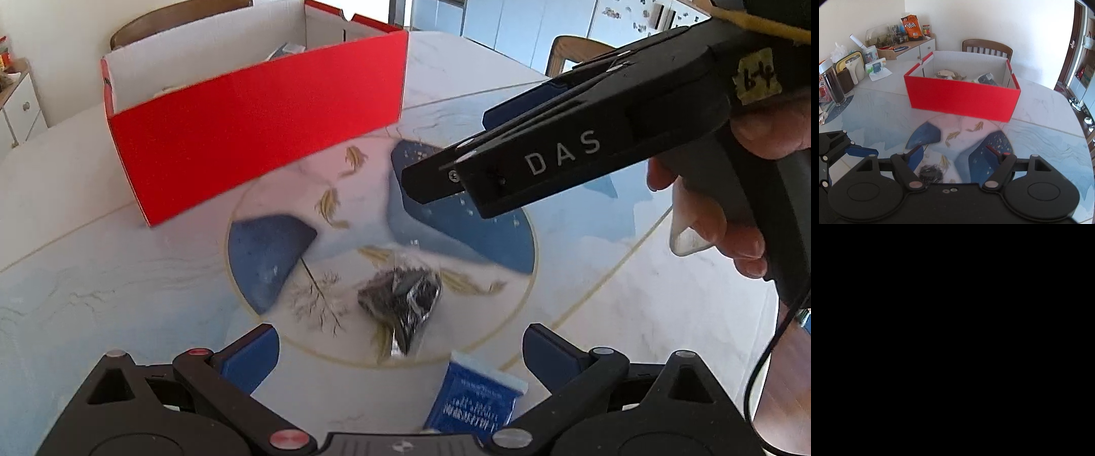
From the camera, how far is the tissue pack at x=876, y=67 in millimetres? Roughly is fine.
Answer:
515 mm
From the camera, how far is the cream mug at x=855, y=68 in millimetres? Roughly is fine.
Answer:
445 mm
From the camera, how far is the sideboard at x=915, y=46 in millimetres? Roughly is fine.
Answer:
842 mm
